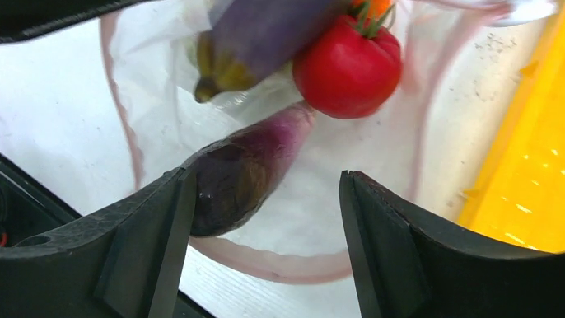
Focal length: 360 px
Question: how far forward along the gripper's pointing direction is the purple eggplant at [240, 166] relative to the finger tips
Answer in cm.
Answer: Estimated 0.8 centimeters.

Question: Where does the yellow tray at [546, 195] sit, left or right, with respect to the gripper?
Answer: It's right for the yellow tray at [546, 195].

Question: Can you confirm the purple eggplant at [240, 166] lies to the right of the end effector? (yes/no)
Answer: No

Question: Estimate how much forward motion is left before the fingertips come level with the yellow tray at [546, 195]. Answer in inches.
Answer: 2.9 inches.

